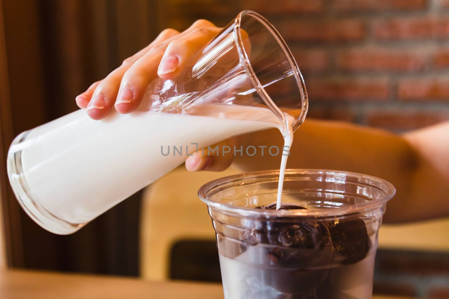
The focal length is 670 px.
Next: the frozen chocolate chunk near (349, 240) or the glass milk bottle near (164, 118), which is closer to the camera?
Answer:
frozen chocolate chunk
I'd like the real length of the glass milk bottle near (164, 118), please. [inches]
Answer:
6.0
